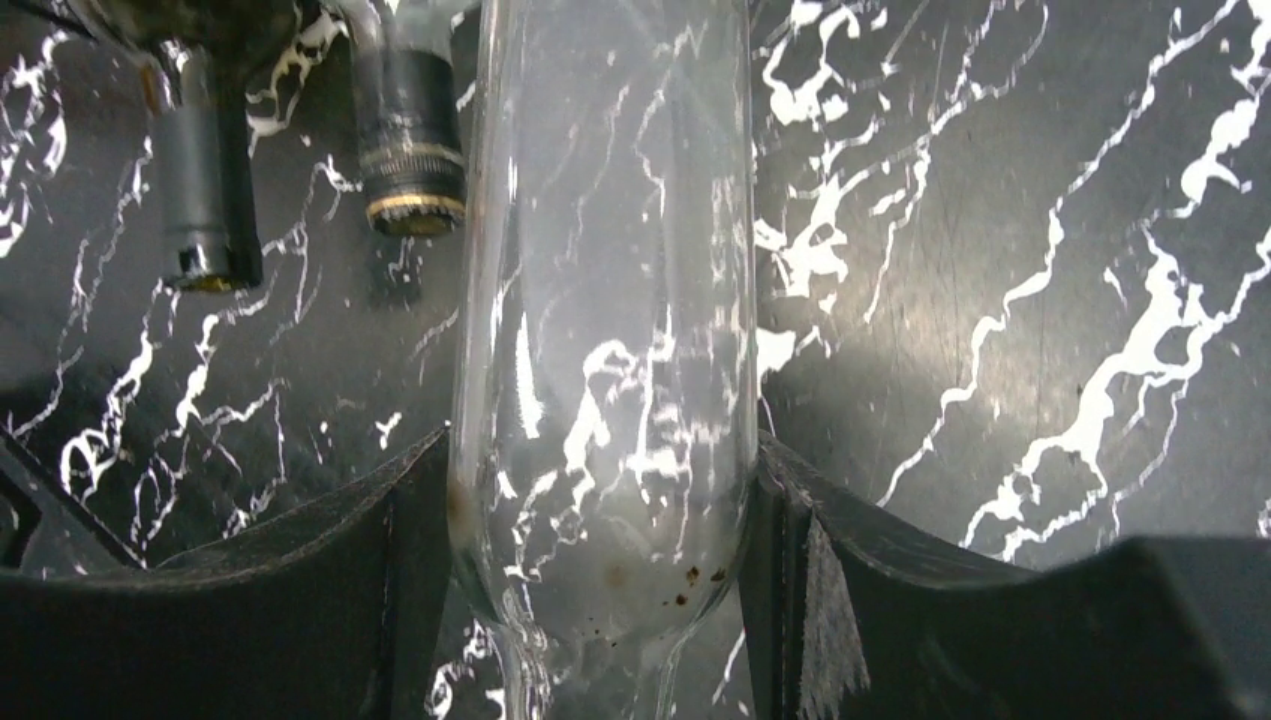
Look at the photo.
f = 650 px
Prompt: Printed on a clear overhead transparency and flipped over, which side of the wine bottle @ (200, 44) would the dark bottle cap @ (408, 119) show up on, right or left?
Response: left

Prompt: A guess about which side of the dark bottle cap @ (408, 119) the wine bottle @ (200, 44) is on turned out incorrect. Which side was guessed, right or left?
Response: right

